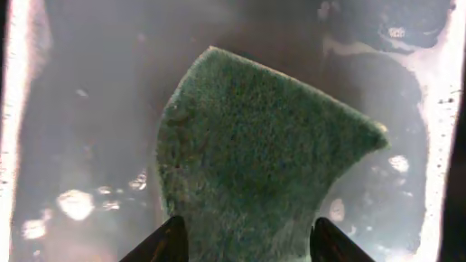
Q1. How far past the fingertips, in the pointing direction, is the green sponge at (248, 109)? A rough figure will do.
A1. 0.03 metres.

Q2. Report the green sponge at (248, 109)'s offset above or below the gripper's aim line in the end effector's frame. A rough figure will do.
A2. 0.03 metres up.

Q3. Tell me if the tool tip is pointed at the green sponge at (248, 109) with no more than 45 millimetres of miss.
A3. Yes.

